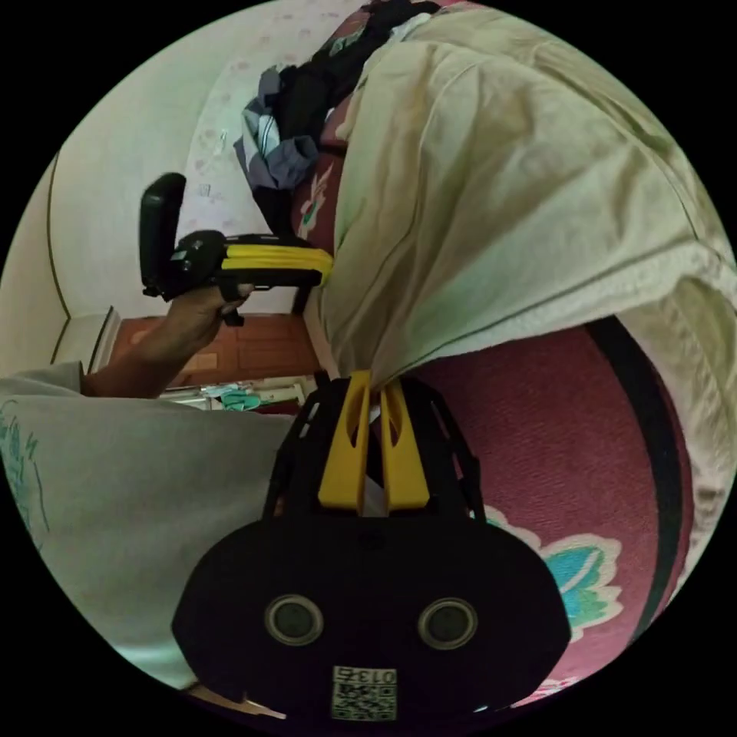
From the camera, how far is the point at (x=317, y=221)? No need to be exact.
around 21 centimeters
